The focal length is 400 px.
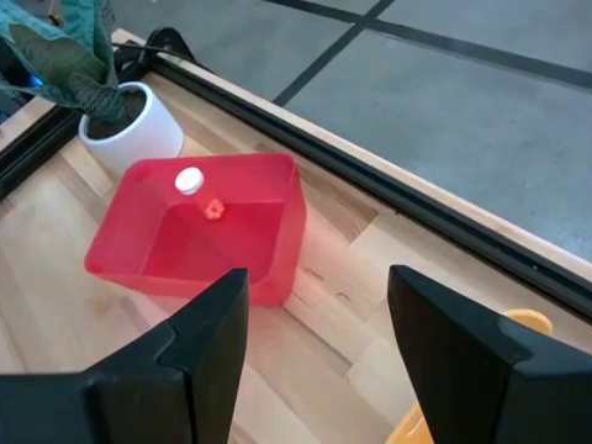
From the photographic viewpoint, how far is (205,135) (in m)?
0.50

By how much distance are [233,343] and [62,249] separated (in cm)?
46.8

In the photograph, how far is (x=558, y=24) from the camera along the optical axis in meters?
1.50

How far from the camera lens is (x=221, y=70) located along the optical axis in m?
1.99

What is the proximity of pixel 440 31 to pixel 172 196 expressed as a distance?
1624 mm

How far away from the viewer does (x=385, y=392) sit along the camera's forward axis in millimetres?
292

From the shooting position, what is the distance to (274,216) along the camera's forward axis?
40.3cm

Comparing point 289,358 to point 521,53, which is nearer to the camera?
point 289,358

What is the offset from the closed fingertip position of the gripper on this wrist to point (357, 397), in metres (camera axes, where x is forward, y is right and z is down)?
(0.187, 0.036, 0.111)

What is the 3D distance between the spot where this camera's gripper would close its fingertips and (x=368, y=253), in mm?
249

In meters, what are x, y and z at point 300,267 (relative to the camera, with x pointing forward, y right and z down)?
(0.365, 0.004, 0.041)

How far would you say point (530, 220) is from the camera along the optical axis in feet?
3.78

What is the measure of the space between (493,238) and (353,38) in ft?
5.69

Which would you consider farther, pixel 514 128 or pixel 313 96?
pixel 313 96

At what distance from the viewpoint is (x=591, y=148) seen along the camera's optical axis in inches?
47.54

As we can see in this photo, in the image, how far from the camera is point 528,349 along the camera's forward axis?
0.06 meters

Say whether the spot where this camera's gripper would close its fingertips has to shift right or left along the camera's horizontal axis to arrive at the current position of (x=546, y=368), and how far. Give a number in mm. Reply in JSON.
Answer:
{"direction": "right", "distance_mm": 27}

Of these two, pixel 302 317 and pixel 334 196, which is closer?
pixel 302 317

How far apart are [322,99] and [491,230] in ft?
4.74

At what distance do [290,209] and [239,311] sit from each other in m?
0.24

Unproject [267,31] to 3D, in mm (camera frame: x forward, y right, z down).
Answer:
(2063, -151, -981)

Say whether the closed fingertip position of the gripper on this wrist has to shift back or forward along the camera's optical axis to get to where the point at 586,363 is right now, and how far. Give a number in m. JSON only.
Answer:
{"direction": "back", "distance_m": 0.049}

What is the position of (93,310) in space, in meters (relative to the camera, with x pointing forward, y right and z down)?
(0.412, -0.210, 0.091)

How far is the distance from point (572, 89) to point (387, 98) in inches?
23.93

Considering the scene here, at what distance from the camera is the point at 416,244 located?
34.3 centimetres

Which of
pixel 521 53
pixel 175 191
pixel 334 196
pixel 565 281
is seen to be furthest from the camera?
pixel 521 53

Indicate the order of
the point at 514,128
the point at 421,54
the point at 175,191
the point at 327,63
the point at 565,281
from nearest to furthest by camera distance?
the point at 565,281 < the point at 175,191 < the point at 514,128 < the point at 421,54 < the point at 327,63
